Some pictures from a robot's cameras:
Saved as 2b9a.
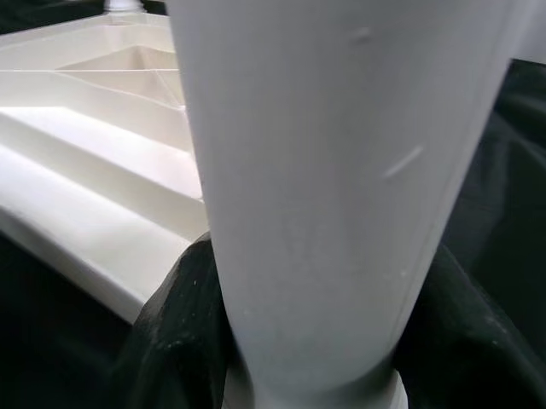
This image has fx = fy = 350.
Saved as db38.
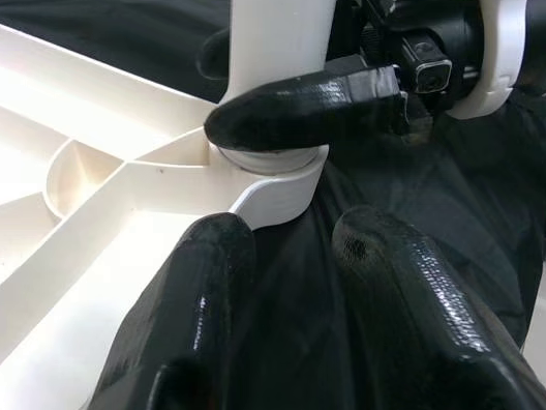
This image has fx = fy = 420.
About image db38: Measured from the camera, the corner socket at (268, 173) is sixteen centimetres away.
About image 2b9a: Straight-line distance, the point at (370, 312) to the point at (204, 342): three centimetres.
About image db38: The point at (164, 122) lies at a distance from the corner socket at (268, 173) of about seven centimetres.
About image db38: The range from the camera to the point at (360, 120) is fourteen centimetres.
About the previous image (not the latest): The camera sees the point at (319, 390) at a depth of six centimetres.
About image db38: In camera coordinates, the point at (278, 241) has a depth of eighteen centimetres.
